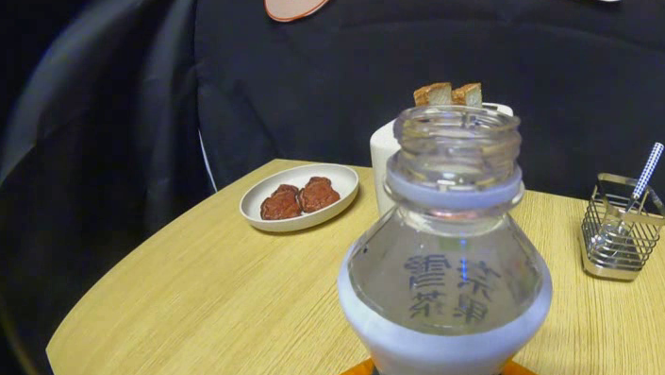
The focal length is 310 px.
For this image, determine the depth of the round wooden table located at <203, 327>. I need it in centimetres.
I'd say 31 centimetres.
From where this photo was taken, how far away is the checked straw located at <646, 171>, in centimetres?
Somewhere near 22 centimetres.
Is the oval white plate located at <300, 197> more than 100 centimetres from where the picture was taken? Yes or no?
no
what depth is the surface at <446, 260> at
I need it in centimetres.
It's about 6 centimetres away.
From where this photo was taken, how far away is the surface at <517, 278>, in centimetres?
The camera is 6 centimetres from the surface at <517, 278>.
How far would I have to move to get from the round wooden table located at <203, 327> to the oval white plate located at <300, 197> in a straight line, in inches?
About 11 inches.
